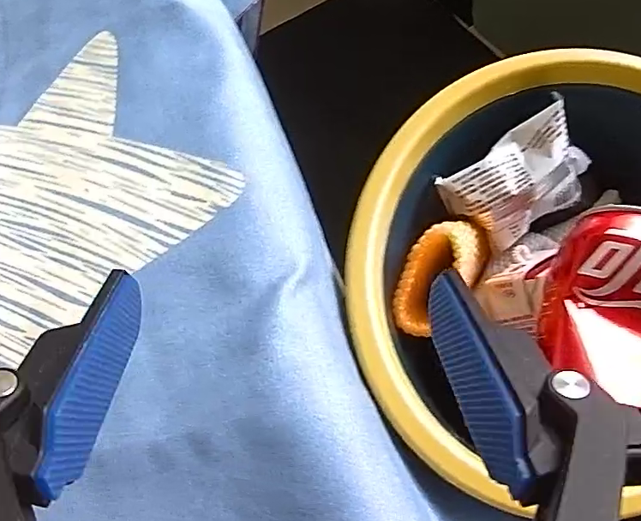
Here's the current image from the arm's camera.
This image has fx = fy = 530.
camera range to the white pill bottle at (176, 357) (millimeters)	not in this picture
red can (x, y)	(624, 299)
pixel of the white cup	no white cup in this image
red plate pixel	not in frame
